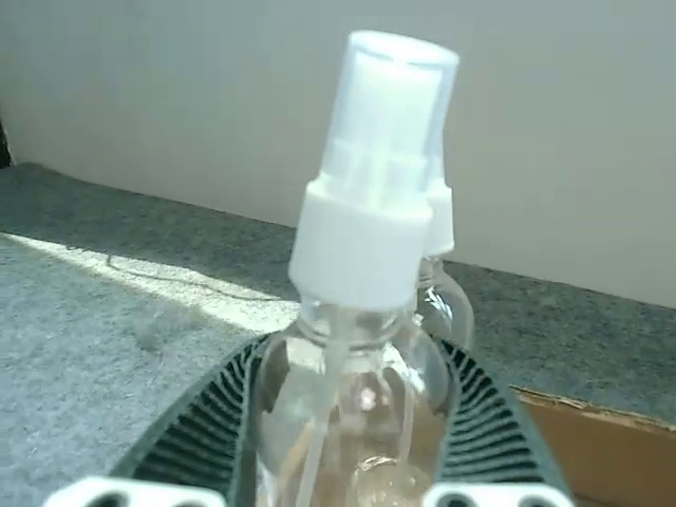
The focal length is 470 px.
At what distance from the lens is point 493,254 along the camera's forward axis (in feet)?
1.125

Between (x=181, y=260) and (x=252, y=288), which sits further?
(x=181, y=260)

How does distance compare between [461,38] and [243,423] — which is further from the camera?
[461,38]

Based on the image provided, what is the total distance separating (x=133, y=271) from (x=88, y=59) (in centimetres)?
24.9

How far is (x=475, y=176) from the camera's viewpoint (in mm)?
328

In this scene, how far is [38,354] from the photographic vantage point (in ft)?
0.846

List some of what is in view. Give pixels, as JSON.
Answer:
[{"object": "upright clear bottle", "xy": [354, 391]}]

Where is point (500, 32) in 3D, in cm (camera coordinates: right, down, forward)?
(9.0, -13.3, 28.7)

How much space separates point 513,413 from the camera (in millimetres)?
92

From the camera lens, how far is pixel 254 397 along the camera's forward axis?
0.332 ft

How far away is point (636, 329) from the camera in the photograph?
281 millimetres

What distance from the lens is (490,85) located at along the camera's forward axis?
0.986 ft

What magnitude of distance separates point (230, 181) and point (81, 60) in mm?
194

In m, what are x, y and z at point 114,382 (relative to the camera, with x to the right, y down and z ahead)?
(-0.117, 0.064, 0.238)

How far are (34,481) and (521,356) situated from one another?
23.1cm

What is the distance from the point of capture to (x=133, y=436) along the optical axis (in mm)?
208

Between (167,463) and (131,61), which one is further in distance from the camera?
(131,61)

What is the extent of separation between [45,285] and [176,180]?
172mm
